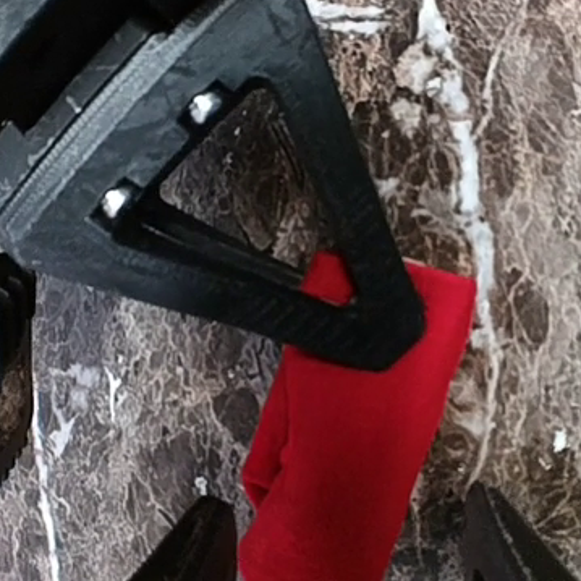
What's the along-axis gap between the gripper tips and the socks located at [342, 481]? No need to be exact.
18 mm.
